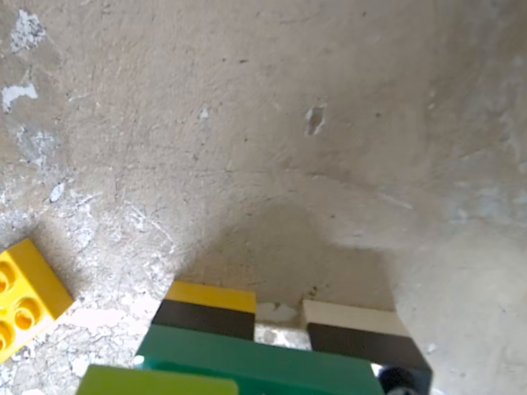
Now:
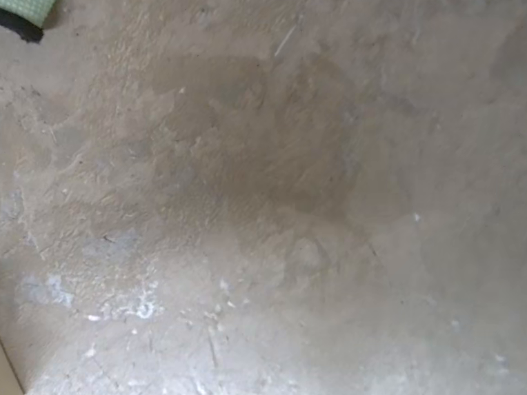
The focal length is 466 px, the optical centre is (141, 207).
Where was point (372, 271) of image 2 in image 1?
out of view
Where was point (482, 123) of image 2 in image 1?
out of view
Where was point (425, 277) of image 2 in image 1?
out of view
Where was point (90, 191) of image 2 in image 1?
out of view
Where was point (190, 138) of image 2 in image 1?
out of view
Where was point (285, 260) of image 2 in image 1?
out of view
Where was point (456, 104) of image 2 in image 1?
out of view
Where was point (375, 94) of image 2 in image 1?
out of view
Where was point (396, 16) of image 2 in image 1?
out of view
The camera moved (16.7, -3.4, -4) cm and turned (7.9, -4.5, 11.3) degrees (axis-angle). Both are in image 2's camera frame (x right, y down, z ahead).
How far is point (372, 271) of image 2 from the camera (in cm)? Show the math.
Match in image 1: out of view, so can't triangulate
Depth ≈ 14.6 cm
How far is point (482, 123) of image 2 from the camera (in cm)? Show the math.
Match in image 1: out of view, so can't triangulate
Depth ≈ 13.4 cm
